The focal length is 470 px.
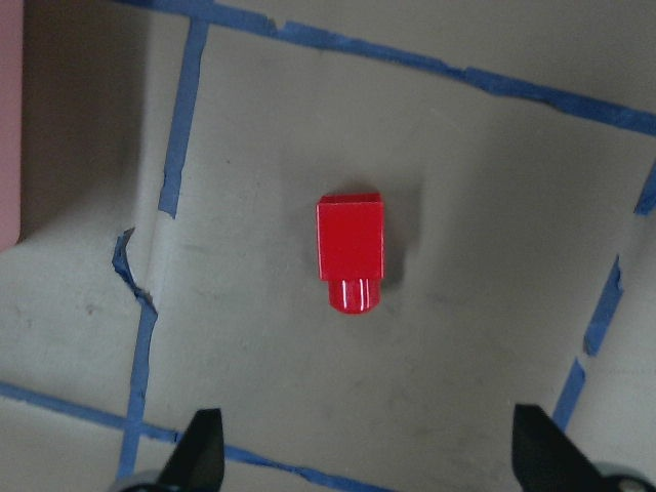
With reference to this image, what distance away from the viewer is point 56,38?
0.238 meters

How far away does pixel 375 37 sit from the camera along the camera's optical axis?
227 mm

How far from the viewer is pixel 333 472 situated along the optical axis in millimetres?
284

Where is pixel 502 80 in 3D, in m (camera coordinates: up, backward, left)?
(0.078, -0.227, -0.081)

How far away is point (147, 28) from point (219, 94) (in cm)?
4.7

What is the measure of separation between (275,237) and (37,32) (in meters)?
0.158

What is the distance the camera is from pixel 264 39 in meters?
0.231

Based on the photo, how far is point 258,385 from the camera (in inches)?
10.82

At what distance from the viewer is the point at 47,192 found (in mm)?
257

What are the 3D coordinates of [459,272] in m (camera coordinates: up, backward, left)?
(-0.015, -0.250, -0.066)

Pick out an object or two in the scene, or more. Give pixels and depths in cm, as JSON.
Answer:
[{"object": "small red one-stud block", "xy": [352, 252], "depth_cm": 21.9}]

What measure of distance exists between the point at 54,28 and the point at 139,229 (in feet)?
0.356

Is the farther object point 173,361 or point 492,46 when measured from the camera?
point 173,361

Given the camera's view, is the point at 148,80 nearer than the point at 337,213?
No

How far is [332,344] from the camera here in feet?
0.871

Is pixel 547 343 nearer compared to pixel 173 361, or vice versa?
pixel 547 343

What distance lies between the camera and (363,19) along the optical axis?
8.87 inches

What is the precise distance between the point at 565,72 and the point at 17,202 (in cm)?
28.6
